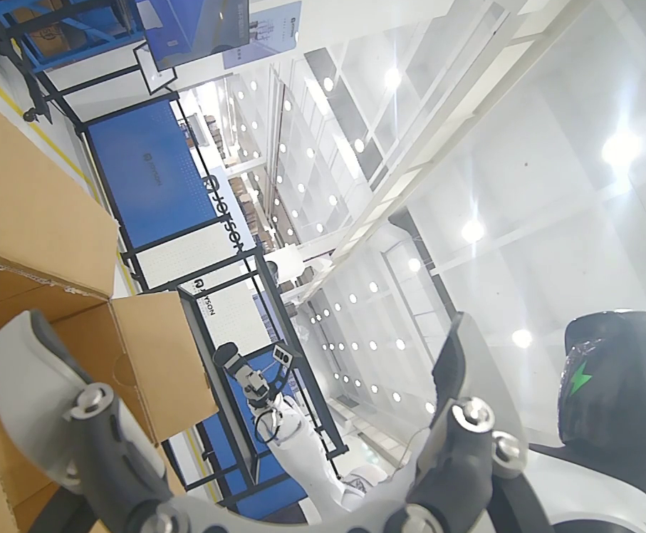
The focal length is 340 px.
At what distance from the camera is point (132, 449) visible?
2.63 inches

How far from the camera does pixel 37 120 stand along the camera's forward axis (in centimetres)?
239.7

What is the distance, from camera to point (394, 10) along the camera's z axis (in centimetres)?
413.8

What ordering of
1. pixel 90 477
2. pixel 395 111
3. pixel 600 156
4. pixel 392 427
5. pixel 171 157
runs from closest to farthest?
pixel 90 477, pixel 171 157, pixel 600 156, pixel 395 111, pixel 392 427

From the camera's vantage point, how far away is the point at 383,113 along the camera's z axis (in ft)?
17.18

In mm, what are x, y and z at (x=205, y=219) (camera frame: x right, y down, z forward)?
(-1187, -481, 3415)

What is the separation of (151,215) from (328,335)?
172.68 inches

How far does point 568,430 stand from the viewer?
53.2 centimetres

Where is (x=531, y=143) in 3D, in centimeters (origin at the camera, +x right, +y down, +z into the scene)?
(263.1, -154.5, 462.8)

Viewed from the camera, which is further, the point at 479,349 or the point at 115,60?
the point at 115,60

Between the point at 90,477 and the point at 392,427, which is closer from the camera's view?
the point at 90,477

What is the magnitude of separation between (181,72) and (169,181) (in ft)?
3.46

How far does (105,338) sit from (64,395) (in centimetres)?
47.3

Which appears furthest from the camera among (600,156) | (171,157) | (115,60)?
(600,156)

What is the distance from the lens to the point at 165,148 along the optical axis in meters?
3.44

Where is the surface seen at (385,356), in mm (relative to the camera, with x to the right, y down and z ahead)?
(1239, 1781, 6744)

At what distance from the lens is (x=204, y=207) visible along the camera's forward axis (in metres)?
3.43

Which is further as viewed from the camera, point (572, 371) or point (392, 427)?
point (392, 427)

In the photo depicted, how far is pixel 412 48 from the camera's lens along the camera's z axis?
4690mm

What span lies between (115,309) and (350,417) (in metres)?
6.50

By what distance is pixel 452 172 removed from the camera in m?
5.54

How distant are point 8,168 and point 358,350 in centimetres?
692.8

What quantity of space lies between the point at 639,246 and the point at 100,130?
20.042ft
